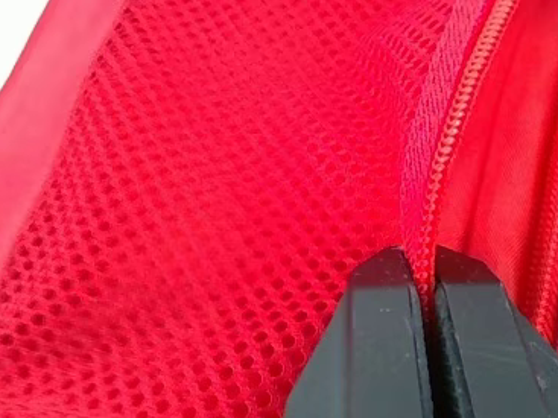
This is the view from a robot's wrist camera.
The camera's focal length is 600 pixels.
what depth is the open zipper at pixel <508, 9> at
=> 0.096 m
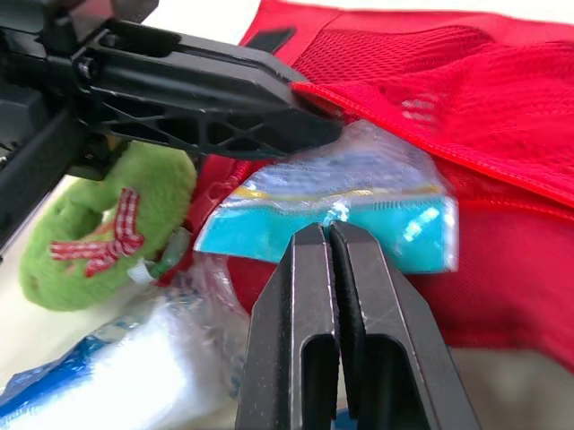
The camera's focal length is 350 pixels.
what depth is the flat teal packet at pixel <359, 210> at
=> 0.100 m
